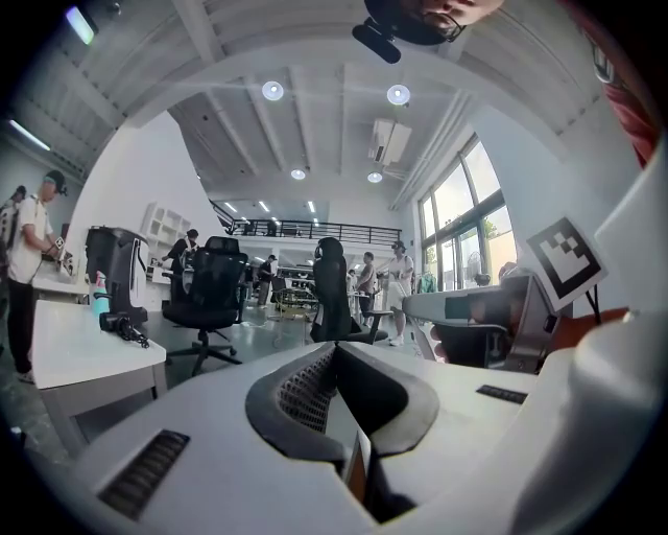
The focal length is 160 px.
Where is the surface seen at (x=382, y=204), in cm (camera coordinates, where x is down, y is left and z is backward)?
(-284.6, -232.0, -704.3)

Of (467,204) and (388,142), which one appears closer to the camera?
(467,204)

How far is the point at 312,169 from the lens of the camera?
6.840 metres

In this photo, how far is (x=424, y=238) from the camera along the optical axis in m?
5.430

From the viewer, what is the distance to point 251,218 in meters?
7.875

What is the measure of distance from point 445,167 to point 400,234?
3.425 m

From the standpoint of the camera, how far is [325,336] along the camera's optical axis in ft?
3.647

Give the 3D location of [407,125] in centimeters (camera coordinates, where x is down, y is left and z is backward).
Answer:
(-422.1, -225.6, -363.2)

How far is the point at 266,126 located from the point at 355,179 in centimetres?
452.3

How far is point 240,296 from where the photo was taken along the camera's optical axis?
1258 mm

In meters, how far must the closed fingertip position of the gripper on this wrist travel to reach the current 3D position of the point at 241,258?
1.655

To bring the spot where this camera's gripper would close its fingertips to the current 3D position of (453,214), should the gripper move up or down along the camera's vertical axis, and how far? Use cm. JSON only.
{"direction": "up", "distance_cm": 147.4}

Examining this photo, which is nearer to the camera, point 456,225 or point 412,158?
point 456,225

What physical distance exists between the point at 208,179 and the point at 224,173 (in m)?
1.265

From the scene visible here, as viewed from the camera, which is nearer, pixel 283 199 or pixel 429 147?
pixel 429 147

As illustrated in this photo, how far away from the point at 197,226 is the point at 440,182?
721.4 cm

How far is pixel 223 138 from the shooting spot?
15.153 ft

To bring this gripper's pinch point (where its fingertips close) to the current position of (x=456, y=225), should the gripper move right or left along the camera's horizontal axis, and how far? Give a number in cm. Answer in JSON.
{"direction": "right", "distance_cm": 327.3}

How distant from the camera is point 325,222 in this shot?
25.739 feet

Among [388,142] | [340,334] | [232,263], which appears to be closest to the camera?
[340,334]

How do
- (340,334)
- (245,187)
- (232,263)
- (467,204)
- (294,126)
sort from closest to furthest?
(340,334), (232,263), (467,204), (294,126), (245,187)

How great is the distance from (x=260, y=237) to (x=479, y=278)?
24.815 ft

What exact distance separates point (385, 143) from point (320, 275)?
16.969 feet

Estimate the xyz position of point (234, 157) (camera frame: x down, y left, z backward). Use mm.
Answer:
(-4909, 4538, -5720)

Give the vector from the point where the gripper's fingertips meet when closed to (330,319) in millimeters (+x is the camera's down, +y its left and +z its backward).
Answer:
(355, 31, -1026)

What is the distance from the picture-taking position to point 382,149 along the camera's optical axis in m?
3.939

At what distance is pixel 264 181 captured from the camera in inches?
279.91
